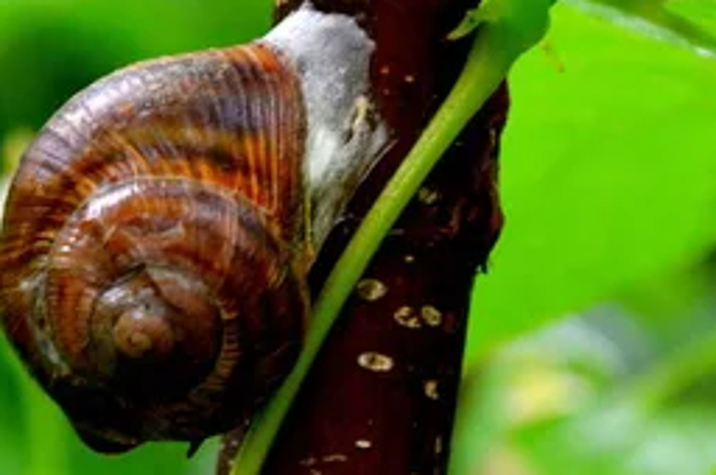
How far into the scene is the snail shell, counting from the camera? 290 mm from the camera.
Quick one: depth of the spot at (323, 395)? Looks like 291 mm.
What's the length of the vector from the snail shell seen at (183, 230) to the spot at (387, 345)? 21 mm or so.
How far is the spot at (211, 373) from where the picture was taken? About 286 mm from the camera.
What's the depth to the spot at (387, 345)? The depth is 290 mm.
